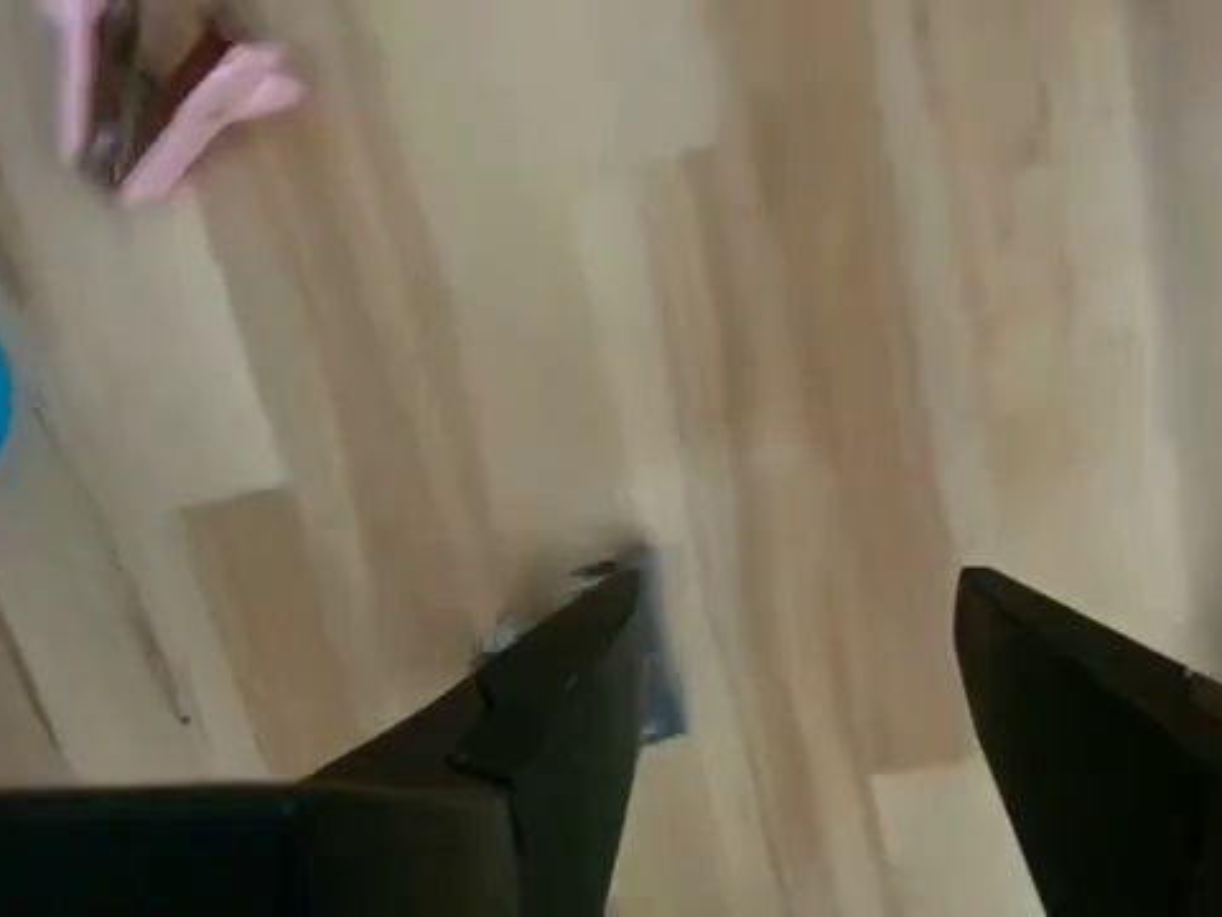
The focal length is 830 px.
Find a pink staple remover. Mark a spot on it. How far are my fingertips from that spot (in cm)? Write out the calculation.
Where the fingertips would meet: at (814, 604), depth ~ 10.9 cm
Pink staple remover: at (146, 115), depth ~ 19.0 cm
Forward = object depth - fingertip depth = 19.0 - 10.9 = 8.1 cm
Right of the fingertips ~ -14.8 cm
Down from the fingertips ~ -10.0 cm
Distance = sqrt(forward**2 + right**2 + down**2) = sqrt(8.1**2 + (-14.8)**2 + (-10.0)**2) = 19.6 cm
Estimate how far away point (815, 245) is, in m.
0.200
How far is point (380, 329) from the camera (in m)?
0.204
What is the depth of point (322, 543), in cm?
21.7
